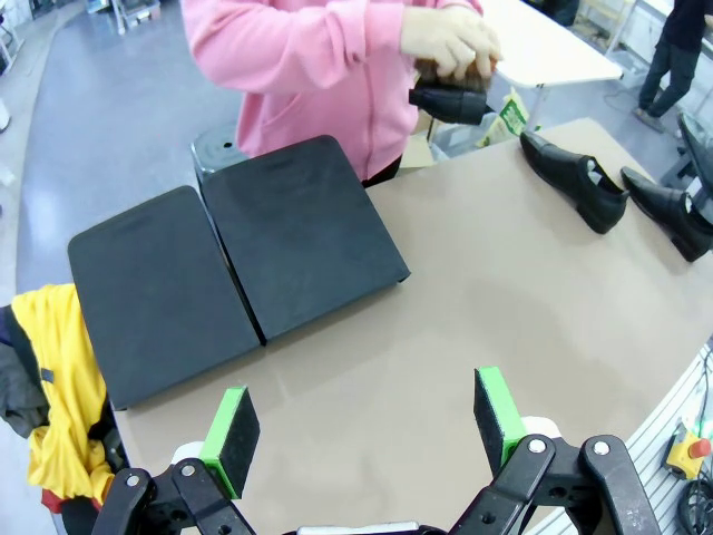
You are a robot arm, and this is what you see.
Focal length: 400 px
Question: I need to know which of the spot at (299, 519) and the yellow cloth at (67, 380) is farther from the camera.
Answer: yellow cloth at (67, 380)

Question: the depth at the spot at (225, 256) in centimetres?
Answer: 52.4

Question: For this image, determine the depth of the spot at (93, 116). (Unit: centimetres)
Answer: 225.0

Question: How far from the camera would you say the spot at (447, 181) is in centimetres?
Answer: 72.7

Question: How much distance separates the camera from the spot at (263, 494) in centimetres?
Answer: 44.7

